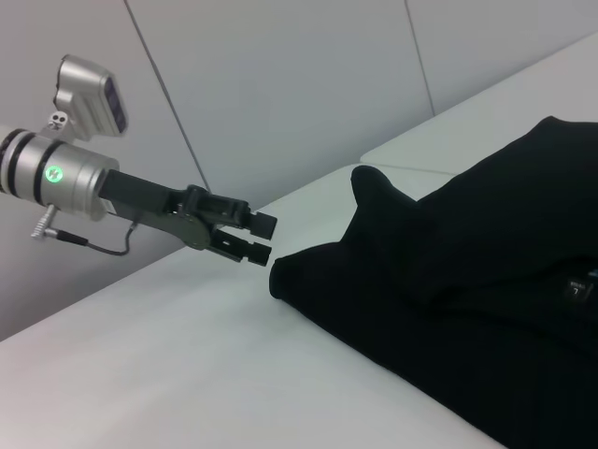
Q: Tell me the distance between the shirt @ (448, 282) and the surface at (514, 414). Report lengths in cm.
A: It's about 15.2 cm.
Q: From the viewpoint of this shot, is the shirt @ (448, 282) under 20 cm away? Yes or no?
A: no
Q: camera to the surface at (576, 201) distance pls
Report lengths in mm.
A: Estimated at 491 mm.
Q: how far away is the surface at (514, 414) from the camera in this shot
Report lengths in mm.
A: Roughly 300 mm from the viewpoint.
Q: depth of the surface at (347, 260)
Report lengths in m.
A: It's about 0.522 m away.
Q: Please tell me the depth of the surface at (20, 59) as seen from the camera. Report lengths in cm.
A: It's roughly 69.4 cm from the lens.
